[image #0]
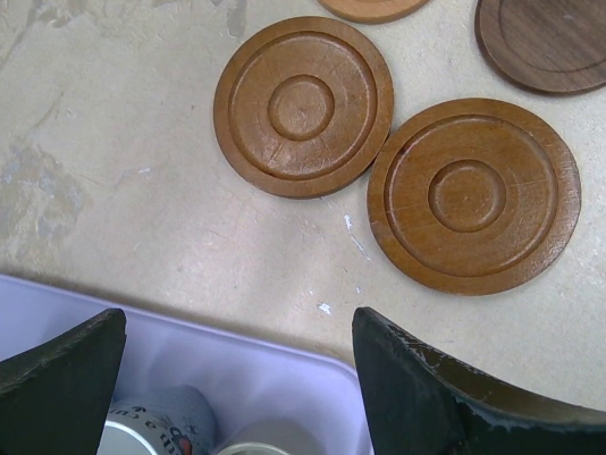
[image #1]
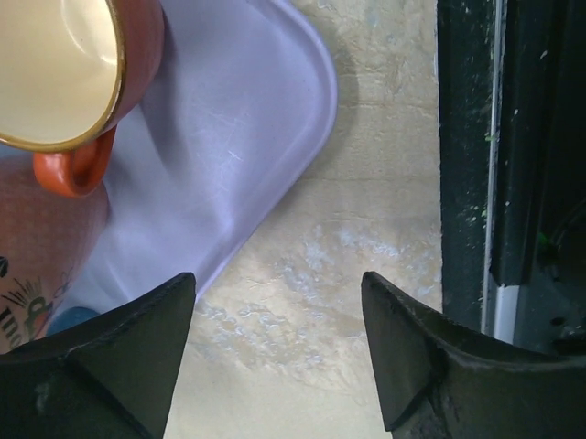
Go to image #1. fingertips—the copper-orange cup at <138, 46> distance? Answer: 9.6 cm.
